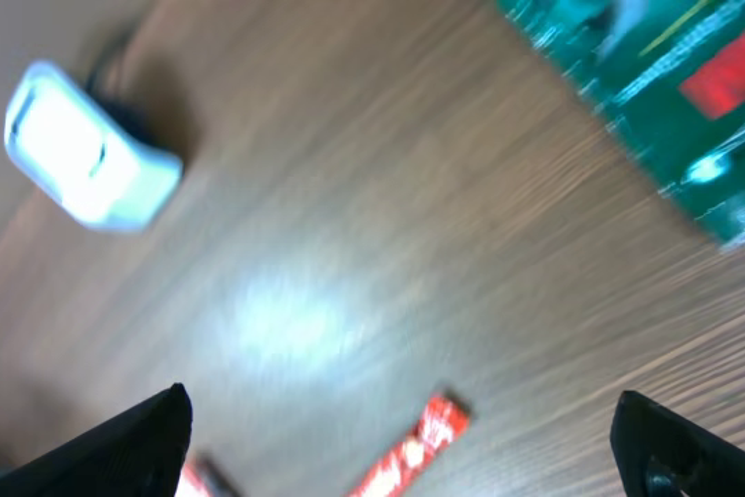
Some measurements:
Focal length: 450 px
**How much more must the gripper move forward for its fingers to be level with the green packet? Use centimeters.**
20.1

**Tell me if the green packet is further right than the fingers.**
Yep

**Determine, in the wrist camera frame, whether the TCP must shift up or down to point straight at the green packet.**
up

